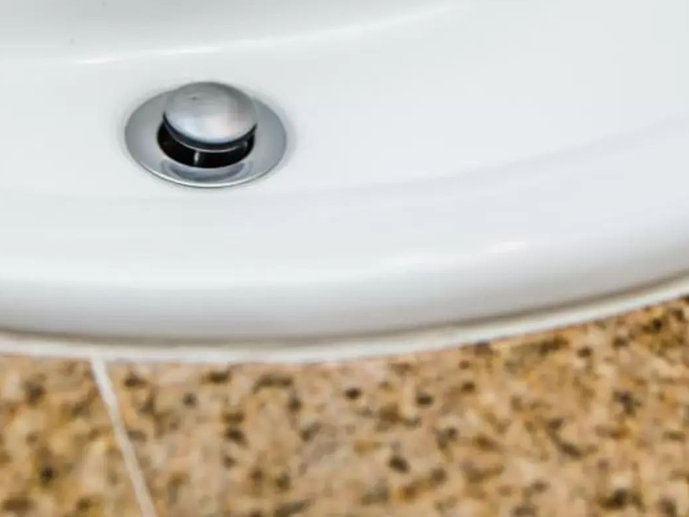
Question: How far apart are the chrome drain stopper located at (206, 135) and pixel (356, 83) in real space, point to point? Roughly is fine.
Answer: 74 mm

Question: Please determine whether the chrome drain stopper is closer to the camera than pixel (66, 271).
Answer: no

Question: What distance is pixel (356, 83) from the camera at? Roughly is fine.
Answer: 1008 mm

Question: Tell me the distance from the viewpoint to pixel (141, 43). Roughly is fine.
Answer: 1017 mm

